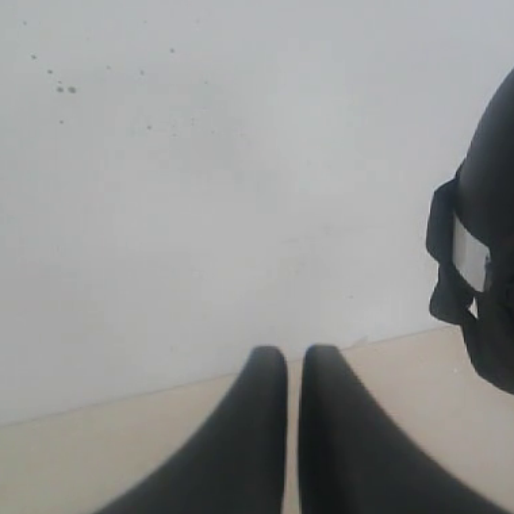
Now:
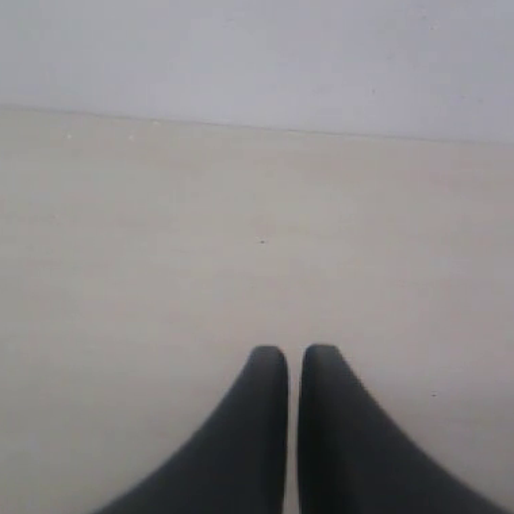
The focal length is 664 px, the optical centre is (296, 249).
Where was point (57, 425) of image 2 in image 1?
out of view
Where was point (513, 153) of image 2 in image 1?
hidden
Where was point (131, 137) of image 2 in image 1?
out of view
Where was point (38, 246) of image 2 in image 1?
out of view
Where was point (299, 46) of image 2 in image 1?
[93, 339]
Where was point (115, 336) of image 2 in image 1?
out of view
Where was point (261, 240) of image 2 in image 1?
out of view
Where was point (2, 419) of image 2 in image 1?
out of view
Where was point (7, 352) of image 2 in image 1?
out of view
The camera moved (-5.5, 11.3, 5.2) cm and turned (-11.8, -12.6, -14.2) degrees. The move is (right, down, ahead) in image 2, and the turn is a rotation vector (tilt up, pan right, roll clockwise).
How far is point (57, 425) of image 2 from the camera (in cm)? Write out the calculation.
In image 1: out of view, so can't triangulate
Depth ≈ 35.2 cm
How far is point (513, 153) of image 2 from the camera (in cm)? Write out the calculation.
In image 1: hidden, so can't triangulate
Depth ≈ 71.7 cm
